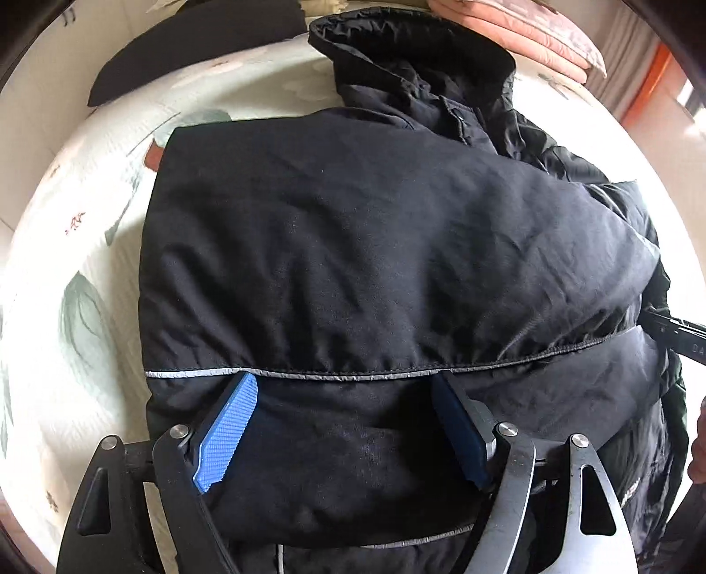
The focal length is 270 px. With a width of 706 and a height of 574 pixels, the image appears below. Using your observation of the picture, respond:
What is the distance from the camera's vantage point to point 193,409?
88 millimetres

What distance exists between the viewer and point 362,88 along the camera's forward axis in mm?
190

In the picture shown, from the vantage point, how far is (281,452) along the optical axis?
0.293 ft

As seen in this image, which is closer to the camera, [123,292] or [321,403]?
[321,403]

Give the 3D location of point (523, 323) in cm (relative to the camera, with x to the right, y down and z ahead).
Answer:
(8.1, 1.1, 10.8)

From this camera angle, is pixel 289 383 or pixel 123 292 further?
pixel 123 292

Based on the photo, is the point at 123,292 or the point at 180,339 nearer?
the point at 180,339

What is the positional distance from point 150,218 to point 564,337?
223 mm

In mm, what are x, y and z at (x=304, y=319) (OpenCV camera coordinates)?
(-17, 7, 103)

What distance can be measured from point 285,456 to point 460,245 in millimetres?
113

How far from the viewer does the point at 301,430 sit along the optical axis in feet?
0.314

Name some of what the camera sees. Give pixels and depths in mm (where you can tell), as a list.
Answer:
- hood [410, 58]
- bed [65, 247]
- black jacket [375, 247]: 108 mm

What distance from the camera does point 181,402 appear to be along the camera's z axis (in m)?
0.089

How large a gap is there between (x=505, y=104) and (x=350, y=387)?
12.09 inches

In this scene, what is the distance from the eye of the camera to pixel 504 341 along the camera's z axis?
0.108 meters

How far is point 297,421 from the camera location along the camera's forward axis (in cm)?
9.8

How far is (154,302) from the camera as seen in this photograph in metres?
0.097

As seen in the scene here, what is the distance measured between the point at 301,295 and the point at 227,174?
0.070m
